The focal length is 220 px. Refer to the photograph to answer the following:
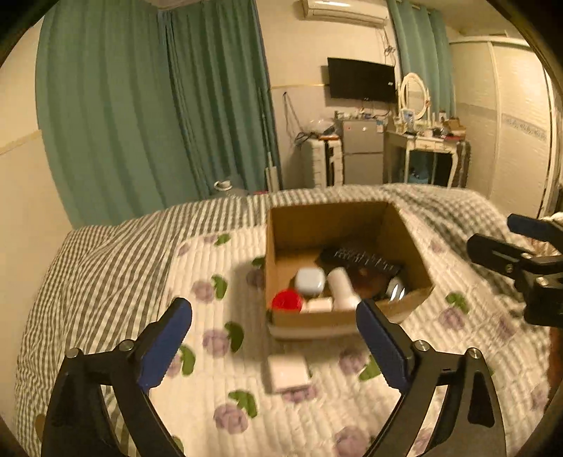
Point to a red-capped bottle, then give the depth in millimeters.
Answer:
[287,301], 256 millimeters

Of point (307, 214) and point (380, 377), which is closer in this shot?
point (380, 377)

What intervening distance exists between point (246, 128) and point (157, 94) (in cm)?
95.6

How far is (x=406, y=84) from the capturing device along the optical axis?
148.8 centimetres

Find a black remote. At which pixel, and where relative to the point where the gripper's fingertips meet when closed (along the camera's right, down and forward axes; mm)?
(359, 258), offset (143, -5, 209)

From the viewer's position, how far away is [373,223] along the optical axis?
0.38m

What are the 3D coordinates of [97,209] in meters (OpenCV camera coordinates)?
(-0.880, -0.158, 0.812)

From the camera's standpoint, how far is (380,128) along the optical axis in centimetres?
155.3

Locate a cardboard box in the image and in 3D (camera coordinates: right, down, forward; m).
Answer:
(412, 250), at (0.207, 0.014, 0.273)

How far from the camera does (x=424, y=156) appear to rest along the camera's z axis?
1.88 m

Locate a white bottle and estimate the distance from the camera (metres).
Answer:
(342, 287), 0.323 metres

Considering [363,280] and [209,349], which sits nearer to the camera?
[209,349]

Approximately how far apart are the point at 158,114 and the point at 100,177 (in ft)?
2.94

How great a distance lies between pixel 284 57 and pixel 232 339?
7.393 feet

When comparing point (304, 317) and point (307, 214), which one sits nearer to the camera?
point (304, 317)

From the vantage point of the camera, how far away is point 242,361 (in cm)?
27.3

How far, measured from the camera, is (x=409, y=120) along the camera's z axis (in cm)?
155.1

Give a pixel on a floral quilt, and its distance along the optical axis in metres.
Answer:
(317, 404), 0.216 metres

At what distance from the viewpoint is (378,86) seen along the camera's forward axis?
5.124 feet

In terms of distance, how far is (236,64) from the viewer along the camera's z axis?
156.5cm

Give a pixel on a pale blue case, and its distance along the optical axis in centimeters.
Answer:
[310,280], 34.7 centimeters

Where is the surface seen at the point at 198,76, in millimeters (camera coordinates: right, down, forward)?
(-729, -1611, 1585)

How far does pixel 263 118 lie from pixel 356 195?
177.4 cm
